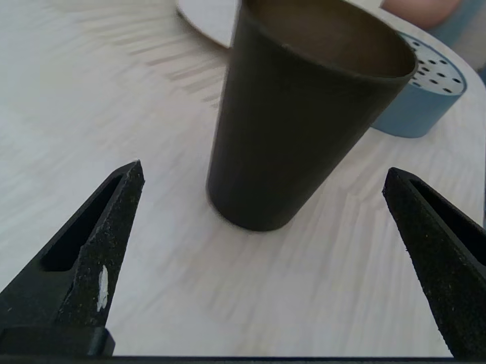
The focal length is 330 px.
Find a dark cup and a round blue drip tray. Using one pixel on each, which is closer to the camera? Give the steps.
Dark cup: at (299, 111), depth ≈ 13.4 cm
Round blue drip tray: at (426, 95), depth ≈ 28.8 cm
Depths: 13.4 < 28.8
Answer: dark cup
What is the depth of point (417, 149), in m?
0.316
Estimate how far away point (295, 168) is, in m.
0.162
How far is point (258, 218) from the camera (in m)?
0.197
